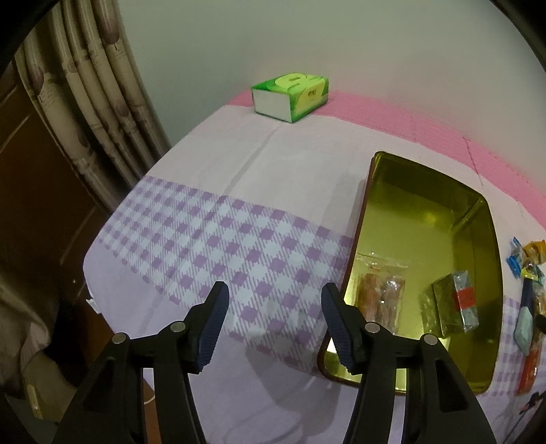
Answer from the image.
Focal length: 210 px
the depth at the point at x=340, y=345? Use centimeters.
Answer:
Approx. 7.7 centimeters
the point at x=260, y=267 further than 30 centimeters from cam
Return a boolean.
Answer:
False
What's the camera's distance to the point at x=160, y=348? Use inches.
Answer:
Approx. 2.4 inches
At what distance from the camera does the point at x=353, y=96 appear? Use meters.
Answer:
Approx. 0.412 meters
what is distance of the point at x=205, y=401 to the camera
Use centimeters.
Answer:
Approx. 13.5 centimeters
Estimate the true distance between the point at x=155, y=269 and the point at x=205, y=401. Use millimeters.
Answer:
Approx. 155 millimeters
